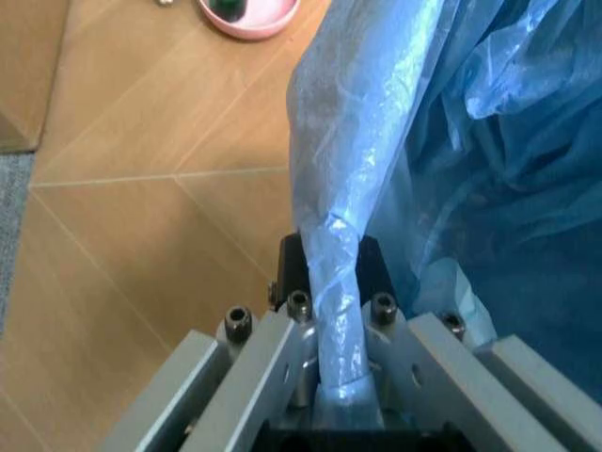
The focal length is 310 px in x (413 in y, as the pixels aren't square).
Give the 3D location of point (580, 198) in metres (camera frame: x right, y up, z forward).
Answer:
(0.163, 0.013, 0.175)

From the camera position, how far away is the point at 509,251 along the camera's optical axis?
0.215 metres

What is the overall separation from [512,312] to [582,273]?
4.5 cm

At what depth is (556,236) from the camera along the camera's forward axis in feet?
0.631

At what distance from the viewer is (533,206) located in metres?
0.194

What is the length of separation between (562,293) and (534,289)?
0.59 inches

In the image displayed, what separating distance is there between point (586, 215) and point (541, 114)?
2.32 inches

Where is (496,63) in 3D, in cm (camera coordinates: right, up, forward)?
(9.5, 5.9, 14.5)

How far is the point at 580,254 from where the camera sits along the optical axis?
183 millimetres

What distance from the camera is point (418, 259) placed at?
0.242 m

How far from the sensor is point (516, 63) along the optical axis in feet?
0.477

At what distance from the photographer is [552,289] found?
0.648 feet

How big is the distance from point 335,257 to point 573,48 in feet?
0.460

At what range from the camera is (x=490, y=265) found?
0.226 meters

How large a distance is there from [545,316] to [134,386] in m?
0.418

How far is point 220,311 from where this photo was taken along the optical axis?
0.415 meters

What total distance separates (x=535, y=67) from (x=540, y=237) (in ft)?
0.314

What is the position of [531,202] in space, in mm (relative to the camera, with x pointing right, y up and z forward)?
(150, 12, 195)
